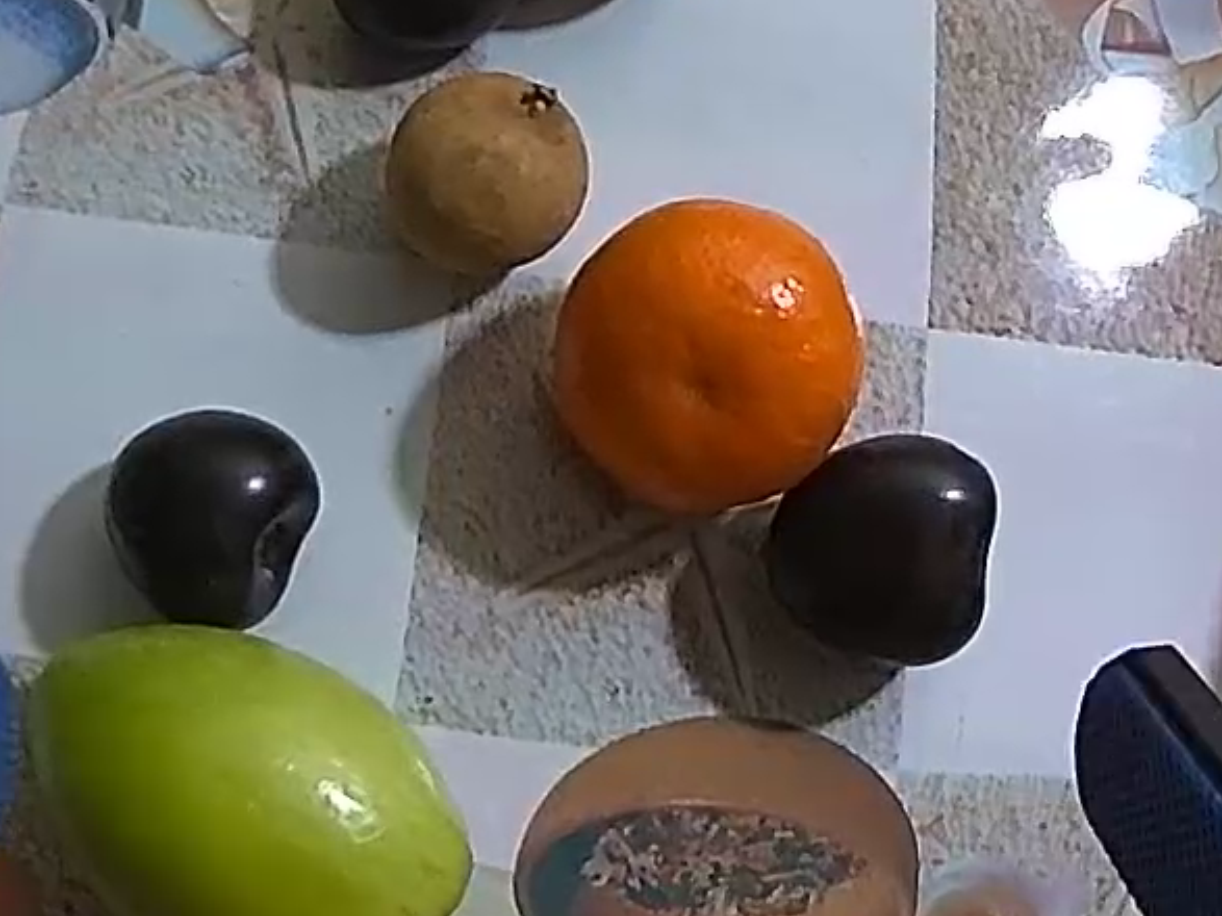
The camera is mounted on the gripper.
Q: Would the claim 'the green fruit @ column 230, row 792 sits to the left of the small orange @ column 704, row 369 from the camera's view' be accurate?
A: yes
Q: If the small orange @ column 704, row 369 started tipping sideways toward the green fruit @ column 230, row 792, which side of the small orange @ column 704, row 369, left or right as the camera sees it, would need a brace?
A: left
